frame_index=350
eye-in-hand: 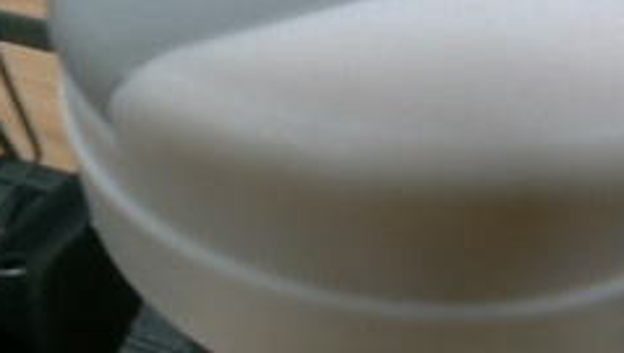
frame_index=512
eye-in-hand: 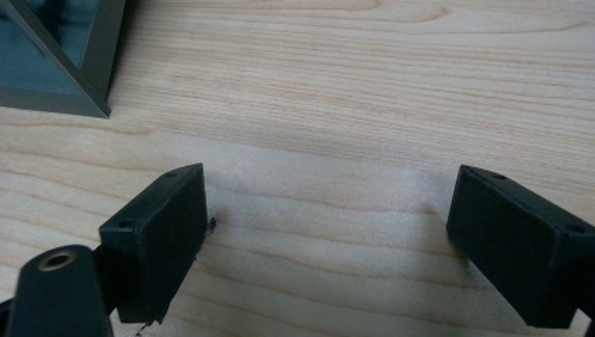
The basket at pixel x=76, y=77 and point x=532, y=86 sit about 181 mm from each other.
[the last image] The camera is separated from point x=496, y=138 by 118 mm.
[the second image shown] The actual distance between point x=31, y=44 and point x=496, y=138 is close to 183 mm.
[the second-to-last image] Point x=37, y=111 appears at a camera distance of 286 mm.
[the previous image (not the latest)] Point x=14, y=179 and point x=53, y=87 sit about 120 mm from each other.
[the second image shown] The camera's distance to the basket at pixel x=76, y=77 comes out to 106 mm.
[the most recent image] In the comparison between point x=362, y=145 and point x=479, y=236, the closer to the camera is point x=479, y=236.
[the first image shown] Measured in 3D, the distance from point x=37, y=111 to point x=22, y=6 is 115 mm.
